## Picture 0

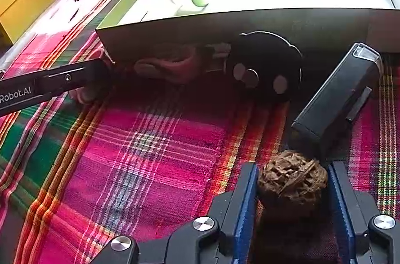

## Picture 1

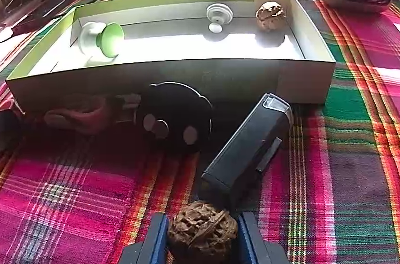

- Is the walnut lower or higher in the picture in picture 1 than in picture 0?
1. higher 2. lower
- 2. lower
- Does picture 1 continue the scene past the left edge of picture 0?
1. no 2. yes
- 1. no
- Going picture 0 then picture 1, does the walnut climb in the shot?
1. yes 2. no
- 2. no
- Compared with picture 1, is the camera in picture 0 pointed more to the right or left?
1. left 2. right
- 1. left
